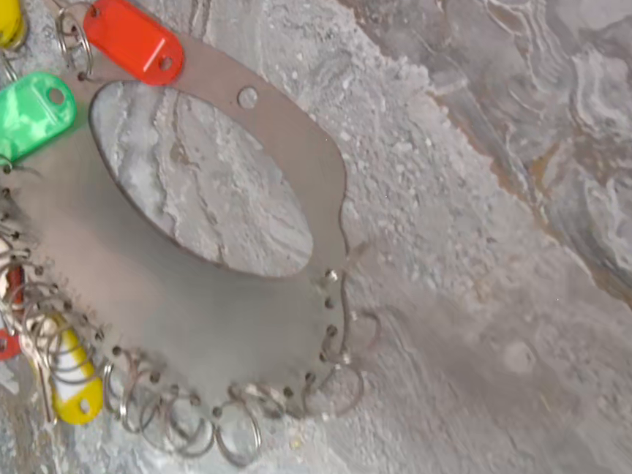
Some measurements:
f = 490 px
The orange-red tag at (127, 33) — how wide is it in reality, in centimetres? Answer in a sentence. Measured across, the orange-red tag at (127, 33) comes to 2.3 centimetres.
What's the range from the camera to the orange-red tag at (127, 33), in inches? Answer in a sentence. From where the picture was taken, the orange-red tag at (127, 33) is about 8.0 inches away.
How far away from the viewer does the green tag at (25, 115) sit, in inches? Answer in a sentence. Seen from the camera, the green tag at (25, 115) lies at a depth of 7.9 inches.
